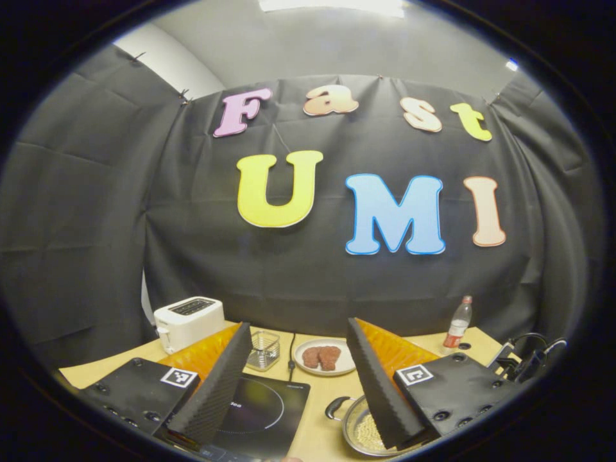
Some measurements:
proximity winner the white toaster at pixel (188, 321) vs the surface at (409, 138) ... the white toaster at pixel (188, 321)
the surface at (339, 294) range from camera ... 27.0 inches
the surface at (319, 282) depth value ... 27.7 inches
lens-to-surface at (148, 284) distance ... 30.2 inches
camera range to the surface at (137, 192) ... 28.2 inches
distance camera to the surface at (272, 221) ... 29.6 inches
